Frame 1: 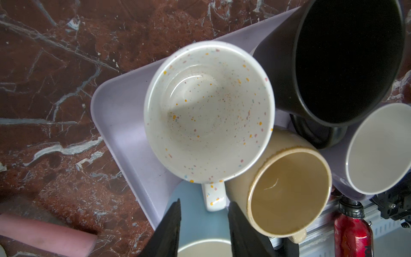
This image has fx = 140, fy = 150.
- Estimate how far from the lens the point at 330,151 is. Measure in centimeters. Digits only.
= 14.7
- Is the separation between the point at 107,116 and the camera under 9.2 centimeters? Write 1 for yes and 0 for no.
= 0
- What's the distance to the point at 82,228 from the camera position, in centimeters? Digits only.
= 19.8
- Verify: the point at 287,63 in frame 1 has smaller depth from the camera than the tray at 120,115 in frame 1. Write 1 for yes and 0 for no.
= 1
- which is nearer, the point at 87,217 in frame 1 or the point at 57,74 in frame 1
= point at 57,74 in frame 1
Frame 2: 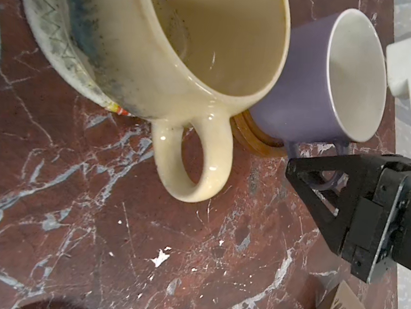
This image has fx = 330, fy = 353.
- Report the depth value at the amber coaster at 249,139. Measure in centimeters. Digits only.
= 27.5
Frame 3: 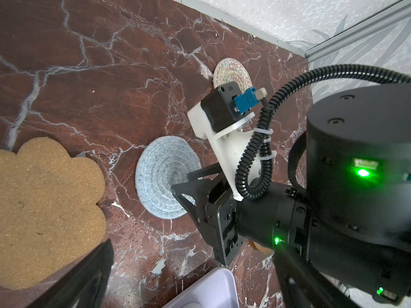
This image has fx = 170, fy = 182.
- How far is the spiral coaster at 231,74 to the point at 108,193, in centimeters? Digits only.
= 28.5
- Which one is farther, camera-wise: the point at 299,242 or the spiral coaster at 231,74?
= spiral coaster at 231,74
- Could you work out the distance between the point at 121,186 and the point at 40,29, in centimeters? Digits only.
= 17.7
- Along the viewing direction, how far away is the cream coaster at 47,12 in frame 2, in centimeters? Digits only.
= 20.3
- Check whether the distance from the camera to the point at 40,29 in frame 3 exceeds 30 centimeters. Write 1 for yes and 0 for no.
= 0
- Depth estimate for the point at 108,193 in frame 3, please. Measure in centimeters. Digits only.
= 19.7
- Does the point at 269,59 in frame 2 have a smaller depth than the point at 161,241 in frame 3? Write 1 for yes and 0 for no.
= 1
